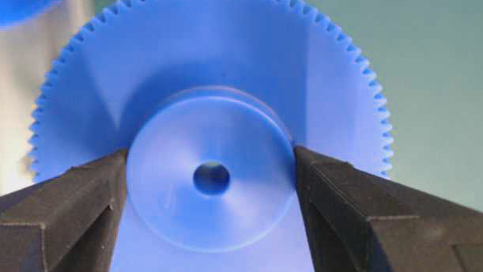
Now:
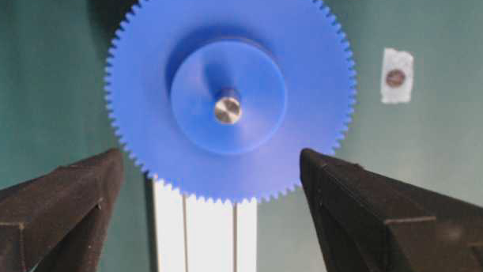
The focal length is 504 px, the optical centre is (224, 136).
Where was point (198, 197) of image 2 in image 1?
hidden
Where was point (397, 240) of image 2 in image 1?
on the gripper
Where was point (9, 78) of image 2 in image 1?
out of view
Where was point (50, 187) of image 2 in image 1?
on the gripper
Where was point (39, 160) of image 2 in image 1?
out of view
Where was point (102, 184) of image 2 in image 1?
on the gripper
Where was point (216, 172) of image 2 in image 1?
hidden
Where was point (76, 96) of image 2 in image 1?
out of view
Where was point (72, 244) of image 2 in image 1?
on the gripper
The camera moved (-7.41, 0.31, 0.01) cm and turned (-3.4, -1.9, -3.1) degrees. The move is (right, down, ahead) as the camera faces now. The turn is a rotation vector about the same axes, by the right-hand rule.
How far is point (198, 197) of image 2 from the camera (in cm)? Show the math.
Same point in image 1: hidden, so can't triangulate
Estimated depth ≈ 26.5 cm
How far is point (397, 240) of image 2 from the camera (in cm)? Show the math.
Same point in image 1: it moves with the camera, so can't triangulate
Estimated depth ≈ 9.3 cm
